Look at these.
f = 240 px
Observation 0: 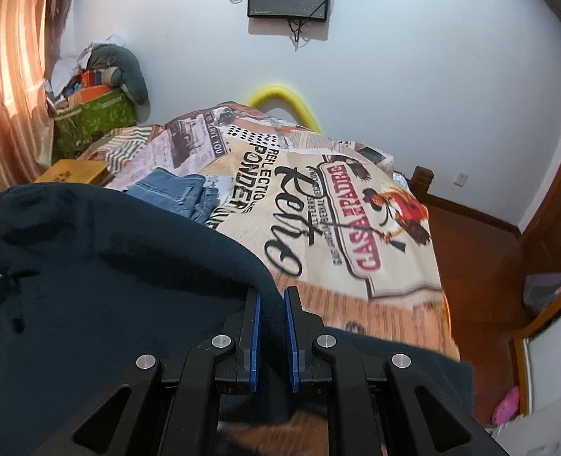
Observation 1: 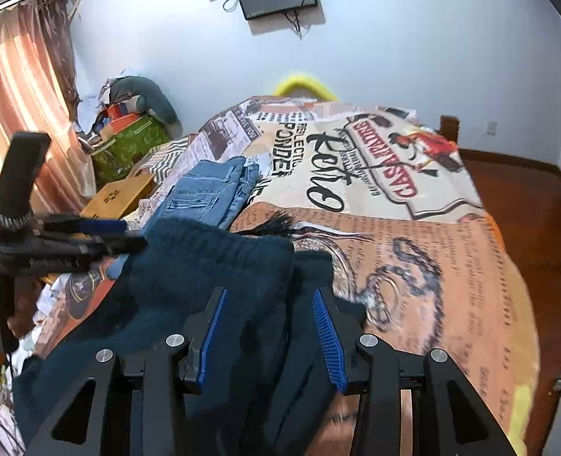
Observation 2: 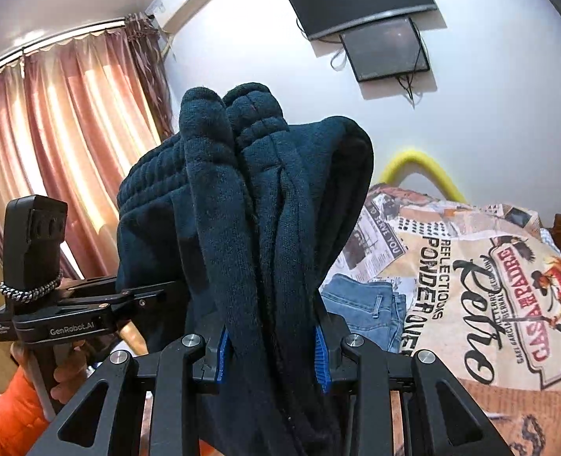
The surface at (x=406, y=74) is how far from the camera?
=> That's 35.2 inches.
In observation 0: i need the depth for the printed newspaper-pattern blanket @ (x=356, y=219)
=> 15.5 inches or so.
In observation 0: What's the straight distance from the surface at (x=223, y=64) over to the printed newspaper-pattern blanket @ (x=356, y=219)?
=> About 49.4 inches.
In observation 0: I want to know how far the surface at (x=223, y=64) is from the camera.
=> That's 44.4 inches.
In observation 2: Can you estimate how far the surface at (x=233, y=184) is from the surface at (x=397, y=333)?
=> It's about 14.4 inches.
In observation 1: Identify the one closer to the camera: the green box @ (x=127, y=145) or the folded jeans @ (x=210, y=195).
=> The folded jeans sits closer.
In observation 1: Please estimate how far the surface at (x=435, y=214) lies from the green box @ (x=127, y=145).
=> Somewhere around 63.1 inches.
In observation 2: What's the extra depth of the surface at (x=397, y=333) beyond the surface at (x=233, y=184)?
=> Close to 9.4 inches.
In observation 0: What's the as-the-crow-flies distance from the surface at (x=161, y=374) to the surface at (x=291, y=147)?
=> It's about 21.6 inches.
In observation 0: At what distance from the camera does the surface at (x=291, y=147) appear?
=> About 21.7 inches from the camera.
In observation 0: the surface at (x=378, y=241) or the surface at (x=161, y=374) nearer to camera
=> The surface at (x=161, y=374), by the look of it.
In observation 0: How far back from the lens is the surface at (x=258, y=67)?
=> About 44.2 inches from the camera.
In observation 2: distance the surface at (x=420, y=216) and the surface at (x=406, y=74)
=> The distance is about 33.9 inches.
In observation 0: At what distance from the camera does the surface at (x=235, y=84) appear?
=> That's 47.6 inches.
